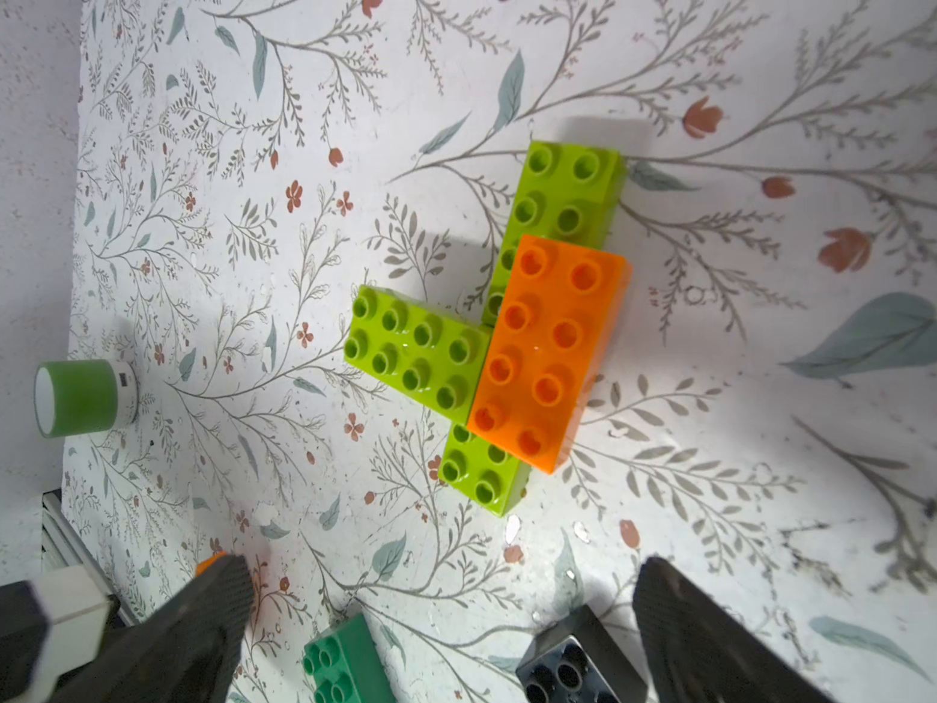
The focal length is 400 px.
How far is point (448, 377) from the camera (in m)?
0.145
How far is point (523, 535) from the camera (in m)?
0.172
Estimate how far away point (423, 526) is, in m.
0.200
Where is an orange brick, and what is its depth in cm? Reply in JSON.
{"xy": [569, 281], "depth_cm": 11.6}
